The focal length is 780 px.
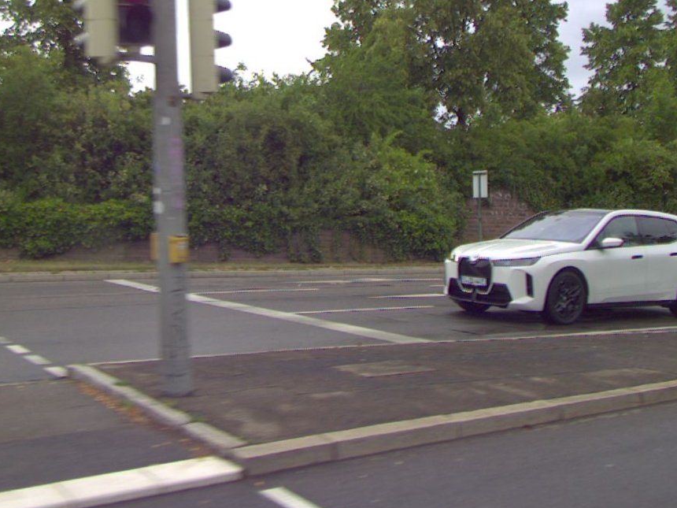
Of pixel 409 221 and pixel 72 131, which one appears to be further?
pixel 409 221

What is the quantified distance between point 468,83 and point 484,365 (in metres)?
27.6

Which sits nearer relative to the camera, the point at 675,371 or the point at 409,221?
the point at 675,371

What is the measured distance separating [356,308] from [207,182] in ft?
34.8

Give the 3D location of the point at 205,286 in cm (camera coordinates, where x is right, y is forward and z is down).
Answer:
(-253, 1449, 58)

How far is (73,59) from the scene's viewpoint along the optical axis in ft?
110

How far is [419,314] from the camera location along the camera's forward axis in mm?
11366

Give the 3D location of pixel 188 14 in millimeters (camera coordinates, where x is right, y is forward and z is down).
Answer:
(-1134, 5701, -1746)

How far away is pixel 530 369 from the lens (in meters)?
6.96

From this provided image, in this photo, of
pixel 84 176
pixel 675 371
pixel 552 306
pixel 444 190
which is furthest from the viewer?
pixel 444 190

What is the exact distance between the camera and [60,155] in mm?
20382

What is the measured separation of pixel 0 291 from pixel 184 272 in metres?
8.03

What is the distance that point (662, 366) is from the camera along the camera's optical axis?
7.52 m

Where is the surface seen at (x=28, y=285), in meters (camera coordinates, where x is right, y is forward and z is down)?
(-5.68, 13.59, 0.57)

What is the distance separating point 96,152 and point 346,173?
24.6ft

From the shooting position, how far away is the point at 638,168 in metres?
32.3

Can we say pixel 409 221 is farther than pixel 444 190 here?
No

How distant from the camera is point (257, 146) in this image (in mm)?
22316

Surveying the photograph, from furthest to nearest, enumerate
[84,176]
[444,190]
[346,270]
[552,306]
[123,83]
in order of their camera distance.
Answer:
[444,190] > [123,83] > [84,176] > [346,270] > [552,306]

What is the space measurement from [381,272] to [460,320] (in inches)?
328

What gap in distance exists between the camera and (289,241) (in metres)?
22.3

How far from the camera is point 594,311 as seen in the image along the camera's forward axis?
1262 cm

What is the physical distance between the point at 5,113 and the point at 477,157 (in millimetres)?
17306
